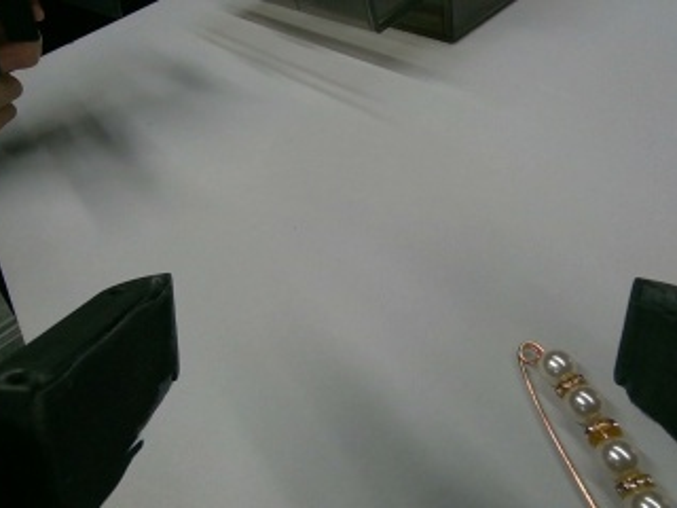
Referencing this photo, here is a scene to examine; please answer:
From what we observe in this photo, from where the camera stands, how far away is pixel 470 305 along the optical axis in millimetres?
176

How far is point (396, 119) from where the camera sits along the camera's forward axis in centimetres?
26.4

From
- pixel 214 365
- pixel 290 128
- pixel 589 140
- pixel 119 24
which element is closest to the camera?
pixel 214 365

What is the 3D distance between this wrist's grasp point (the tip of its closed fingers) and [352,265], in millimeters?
92

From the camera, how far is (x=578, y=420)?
0.461ft

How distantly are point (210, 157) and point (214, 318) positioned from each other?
0.12 metres

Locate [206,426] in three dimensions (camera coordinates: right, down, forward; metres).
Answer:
(-0.050, 0.065, 0.173)

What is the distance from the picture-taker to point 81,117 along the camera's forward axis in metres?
0.37

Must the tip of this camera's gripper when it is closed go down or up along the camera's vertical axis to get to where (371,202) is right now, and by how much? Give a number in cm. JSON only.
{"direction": "up", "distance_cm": 3.2}

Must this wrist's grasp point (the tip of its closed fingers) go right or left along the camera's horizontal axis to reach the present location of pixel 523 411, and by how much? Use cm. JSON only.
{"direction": "right", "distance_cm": 4.9}

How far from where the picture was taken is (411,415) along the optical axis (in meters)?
0.16

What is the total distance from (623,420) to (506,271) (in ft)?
0.21

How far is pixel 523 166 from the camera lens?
0.705 ft

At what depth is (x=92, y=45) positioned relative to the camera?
1.562 feet

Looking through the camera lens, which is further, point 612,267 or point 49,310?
point 49,310

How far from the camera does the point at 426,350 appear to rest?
0.17 m

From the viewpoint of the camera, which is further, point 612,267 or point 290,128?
point 290,128

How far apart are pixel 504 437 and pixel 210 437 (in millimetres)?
103

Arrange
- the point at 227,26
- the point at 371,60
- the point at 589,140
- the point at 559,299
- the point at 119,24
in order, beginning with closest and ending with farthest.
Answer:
the point at 559,299, the point at 589,140, the point at 371,60, the point at 227,26, the point at 119,24

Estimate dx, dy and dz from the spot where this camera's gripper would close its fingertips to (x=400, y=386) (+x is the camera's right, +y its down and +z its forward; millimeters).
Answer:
(11, 41, 51)

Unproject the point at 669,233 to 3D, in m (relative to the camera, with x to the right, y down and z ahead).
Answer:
(0.127, -0.008, 0.172)

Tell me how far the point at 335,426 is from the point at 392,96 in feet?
0.66

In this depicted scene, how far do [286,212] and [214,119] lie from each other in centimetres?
12.2

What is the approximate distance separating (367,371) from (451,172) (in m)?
0.11

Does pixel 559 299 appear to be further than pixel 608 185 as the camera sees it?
No

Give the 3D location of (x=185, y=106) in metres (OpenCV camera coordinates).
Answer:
(-0.113, -0.108, 0.340)

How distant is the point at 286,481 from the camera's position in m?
0.15
